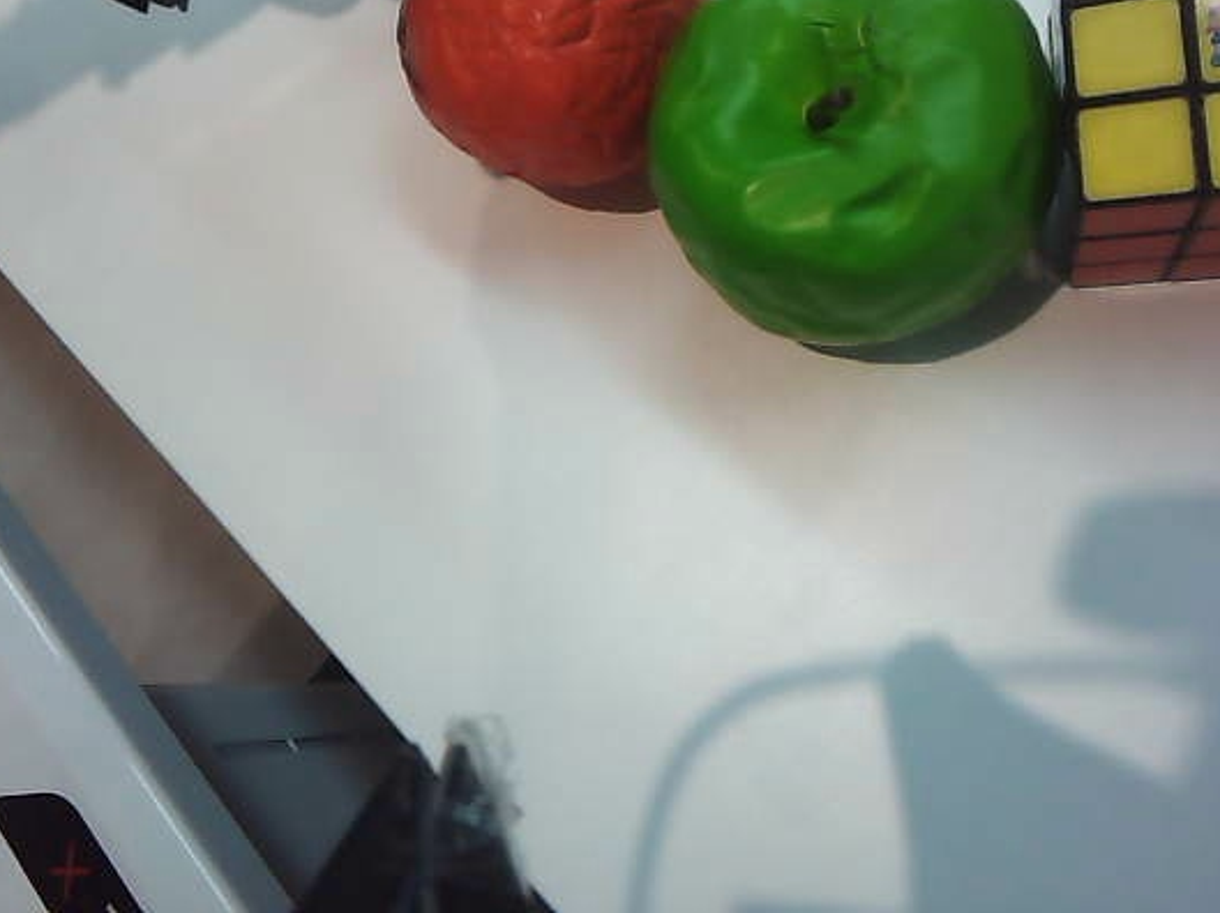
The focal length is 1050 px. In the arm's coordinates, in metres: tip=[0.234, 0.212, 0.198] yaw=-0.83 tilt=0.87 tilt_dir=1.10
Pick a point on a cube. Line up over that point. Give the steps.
Cube: pixel (1158, 24)
Spot straight below the gripper: (784, 680)
Gap right in the picture ≈ 0.081 m
Gap up in the picture ≈ 0.113 m
Picture right, in the arm's axes = (cos(yaw), sin(yaw)) = (cos(-0.83), sin(-0.83)) = (0.675, -0.738)
Picture up, in the arm's axes = (-sin(yaw), cos(yaw)) = (0.738, 0.675)
Move = gap right × picture right + gap up × picture up = 0.081 × (0.675, -0.738) + 0.113 × (0.738, 0.675) = (0.138, 0.016) m
Target = tip + move = (0.234, 0.212) + (0.138, 0.016) = (0.372, 0.228) m
Distance to move = √(0.138² + 0.016²) = 0.139 m
Lined up before moving (within 0.02 m)? 0.139 ≥ 0.02, so no
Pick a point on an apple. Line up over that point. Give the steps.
Apple: pixel (856, 123)
Spot straight below the gripper: (784, 680)
Gap right in the picture ≈ 0.031 m
Gap up in the picture ≈ 0.099 m
Picture right, in the arm's axes = (cos(yaw), sin(yaw)) = (cos(-0.83), sin(-0.83)) = (0.675, -0.738)
Picture up, in the arm's axes = (-sin(yaw), cos(yaw)) = (0.738, 0.675)
Move = gap right × picture right + gap up × picture up = 0.031 × (0.675, -0.738) + 0.099 × (0.738, 0.675) = (0.094, 0.044) m
Target = tip + move = (0.234, 0.212) + (0.094, 0.044) = (0.328, 0.256) m
Distance to move = √(0.094² + 0.044²) = 0.104 m
Lined up before moving (within 0.02 m)? 0.104 ≥ 0.02, so no
